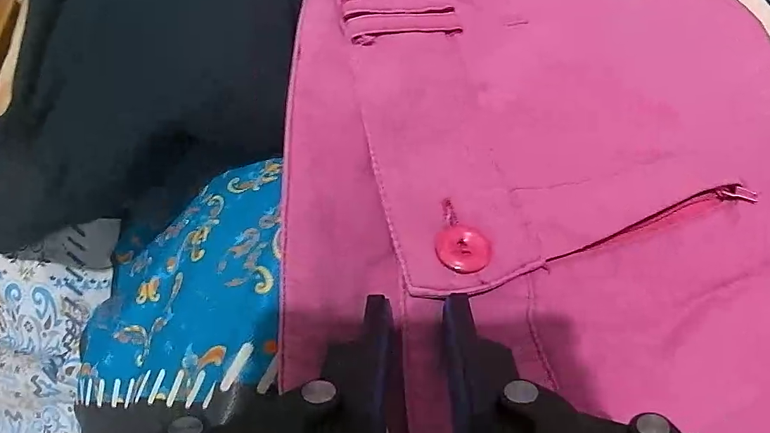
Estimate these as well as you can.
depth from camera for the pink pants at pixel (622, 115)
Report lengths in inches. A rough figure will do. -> Its depth is about 6in.
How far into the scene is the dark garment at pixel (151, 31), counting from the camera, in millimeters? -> Depth: 167mm.
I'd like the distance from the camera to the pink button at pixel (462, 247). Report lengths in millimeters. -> It's 115mm away.
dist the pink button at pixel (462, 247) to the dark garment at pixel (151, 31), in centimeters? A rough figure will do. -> approx 17cm
